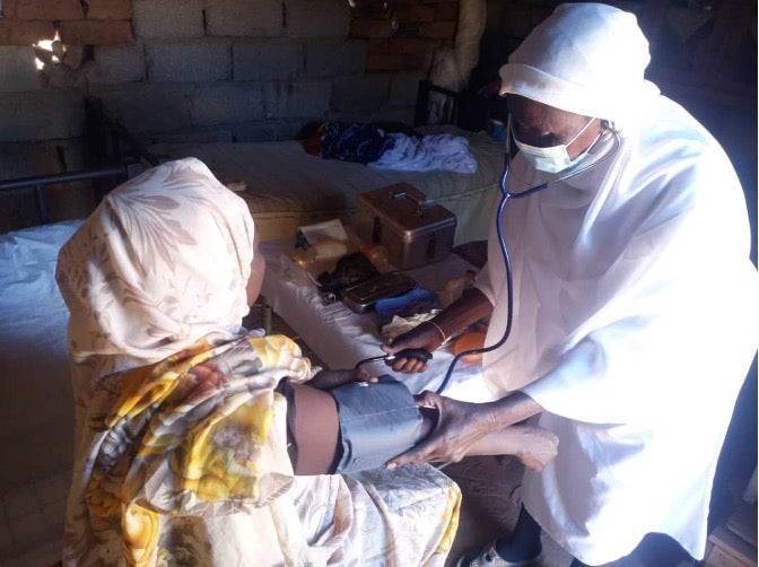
[request] width of the metal case?
[reply] 27 centimeters
[request] Can you tell me which is farther away, the metal case or the cinder block at (147, 106)?
[reply] the cinder block
[request] which is nearer, the white cloth on bed at (427, 154) or the blood pressure cuff at (376, 422)
[reply] the blood pressure cuff
